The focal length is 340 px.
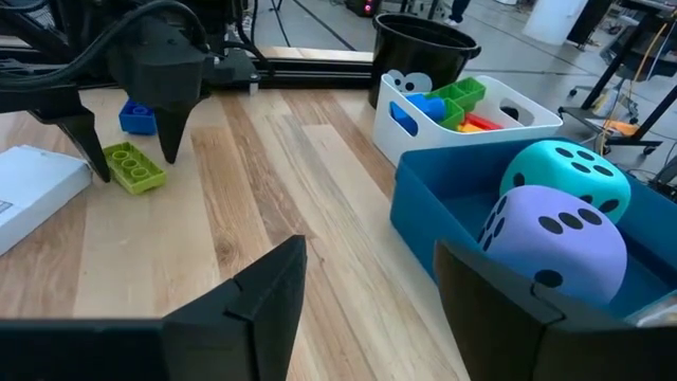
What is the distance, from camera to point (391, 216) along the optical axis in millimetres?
328

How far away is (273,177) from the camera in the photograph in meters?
0.35

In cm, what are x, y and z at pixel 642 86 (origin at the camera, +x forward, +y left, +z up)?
(299.7, -267.2, 93.6)

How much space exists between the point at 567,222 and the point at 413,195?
0.365 ft

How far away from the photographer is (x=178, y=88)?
9.83 inches

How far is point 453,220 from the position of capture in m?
0.24

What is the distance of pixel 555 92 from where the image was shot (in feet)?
11.57

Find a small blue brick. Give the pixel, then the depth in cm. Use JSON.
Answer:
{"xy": [138, 114], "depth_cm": 34.9}

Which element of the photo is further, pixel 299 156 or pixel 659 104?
pixel 659 104

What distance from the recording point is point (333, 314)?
0.24 metres

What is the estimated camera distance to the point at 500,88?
47.1 cm

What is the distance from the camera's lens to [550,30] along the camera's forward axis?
4804 mm

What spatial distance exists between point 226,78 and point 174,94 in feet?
0.73

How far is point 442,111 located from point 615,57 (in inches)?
136.99

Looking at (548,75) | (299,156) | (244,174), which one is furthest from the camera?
(548,75)

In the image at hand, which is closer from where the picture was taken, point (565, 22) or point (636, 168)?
point (636, 168)

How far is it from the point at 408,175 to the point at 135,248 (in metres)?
0.22

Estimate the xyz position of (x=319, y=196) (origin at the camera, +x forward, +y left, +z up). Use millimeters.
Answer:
(343, 18, -3)
